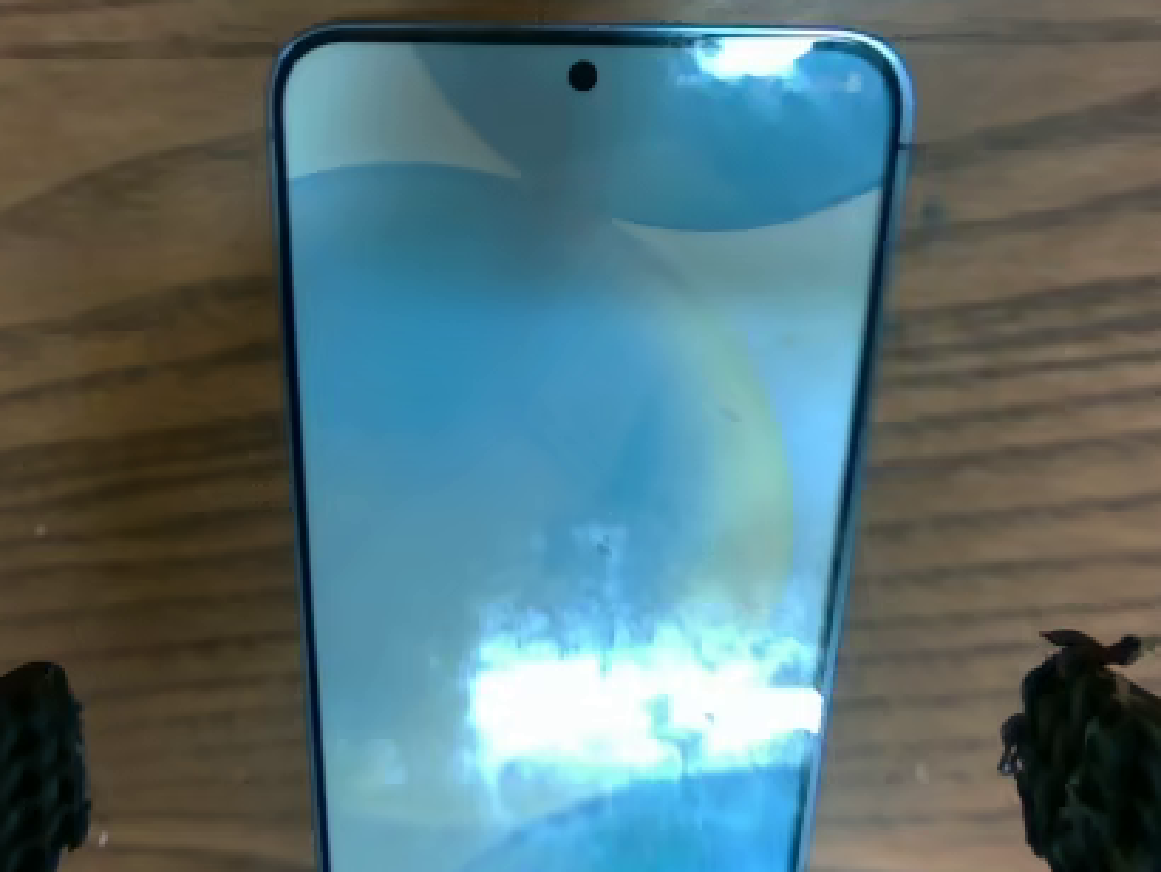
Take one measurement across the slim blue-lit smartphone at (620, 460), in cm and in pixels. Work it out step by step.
Actual size ≈ 7.4 cm
Edge pixels: (293, 460), (859, 460)
Apparent size = 859 - 293 = 566 px
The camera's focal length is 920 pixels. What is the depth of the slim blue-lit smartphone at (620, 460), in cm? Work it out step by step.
Distance from the camera = focal length * actual size / apparent size = 920 * 7.4 / 566 = 12.0 cm
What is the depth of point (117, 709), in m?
0.15
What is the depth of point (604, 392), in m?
0.12
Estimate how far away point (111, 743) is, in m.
0.15
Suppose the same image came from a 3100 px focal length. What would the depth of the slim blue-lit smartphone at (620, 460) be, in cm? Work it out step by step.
Distance from the camera = focal length * actual size / apparent size = 3100 * 7.4 / 566 = 40.5 cm
